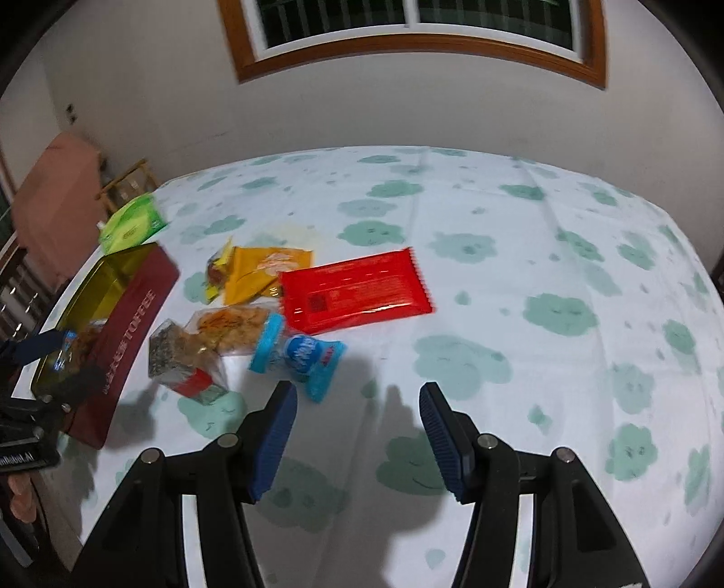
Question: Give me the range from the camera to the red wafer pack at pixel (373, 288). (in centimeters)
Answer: The red wafer pack at pixel (373, 288) sits about 20.4 centimeters away.

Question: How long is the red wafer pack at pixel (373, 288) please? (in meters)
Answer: It's about 0.106 meters long.

